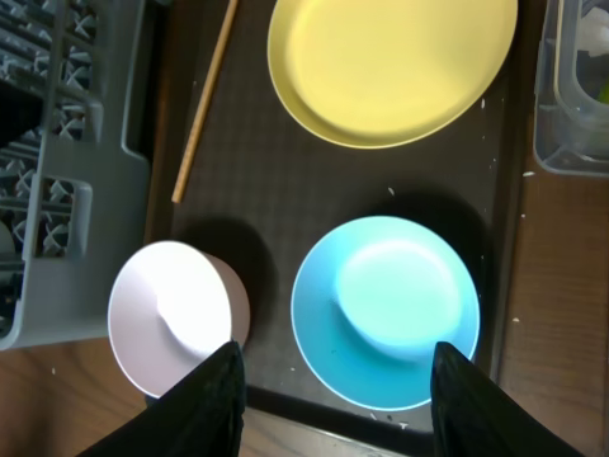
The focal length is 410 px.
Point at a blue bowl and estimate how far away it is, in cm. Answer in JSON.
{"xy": [385, 293], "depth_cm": 30.2}
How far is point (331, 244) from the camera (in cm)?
29.5
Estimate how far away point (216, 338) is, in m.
0.349
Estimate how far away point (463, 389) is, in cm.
7.6
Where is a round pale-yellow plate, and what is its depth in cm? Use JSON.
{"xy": [385, 65], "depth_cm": 31.4}
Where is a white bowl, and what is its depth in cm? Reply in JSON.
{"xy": [179, 298], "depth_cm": 36.0}
